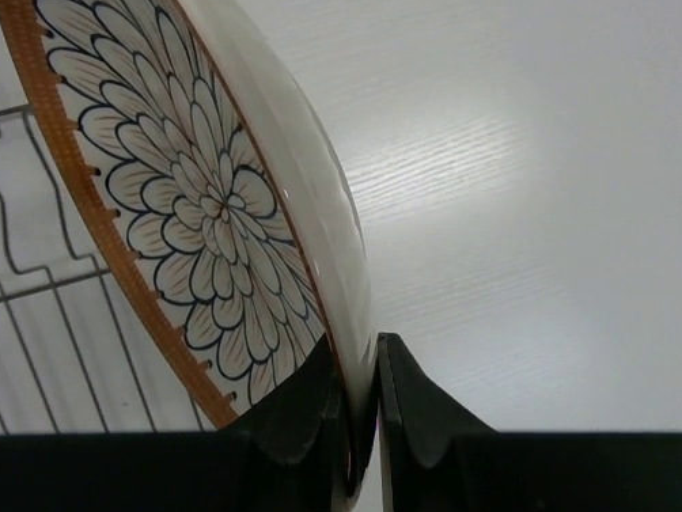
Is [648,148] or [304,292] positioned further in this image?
[648,148]

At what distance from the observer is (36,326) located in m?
0.371

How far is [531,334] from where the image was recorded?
40.3 centimetres

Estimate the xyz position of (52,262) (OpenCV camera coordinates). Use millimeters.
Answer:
(-193, 5, 367)

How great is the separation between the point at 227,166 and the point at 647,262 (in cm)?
36.5

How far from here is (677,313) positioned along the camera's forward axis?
0.413m

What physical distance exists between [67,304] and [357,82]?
0.822 feet

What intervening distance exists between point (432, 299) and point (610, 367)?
0.159 meters

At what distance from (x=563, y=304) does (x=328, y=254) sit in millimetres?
353

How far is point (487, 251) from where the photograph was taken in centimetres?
39.3

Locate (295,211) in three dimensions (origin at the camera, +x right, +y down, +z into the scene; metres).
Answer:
(-0.008, -0.008, 0.096)

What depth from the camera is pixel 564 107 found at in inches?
15.18

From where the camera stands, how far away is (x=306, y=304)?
174mm

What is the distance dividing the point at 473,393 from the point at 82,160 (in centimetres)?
31.5

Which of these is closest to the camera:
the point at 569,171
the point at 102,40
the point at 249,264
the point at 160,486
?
the point at 160,486

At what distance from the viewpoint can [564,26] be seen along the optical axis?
1.242 ft

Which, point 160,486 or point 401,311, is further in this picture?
point 401,311

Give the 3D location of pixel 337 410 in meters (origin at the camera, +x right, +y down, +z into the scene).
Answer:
(-0.001, 0.028, 0.097)

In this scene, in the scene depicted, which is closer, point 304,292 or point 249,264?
point 304,292

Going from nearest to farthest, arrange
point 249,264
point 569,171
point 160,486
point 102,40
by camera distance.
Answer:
point 160,486, point 102,40, point 249,264, point 569,171

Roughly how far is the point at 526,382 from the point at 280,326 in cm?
27.7

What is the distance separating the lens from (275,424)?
0.266 feet

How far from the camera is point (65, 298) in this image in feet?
1.215
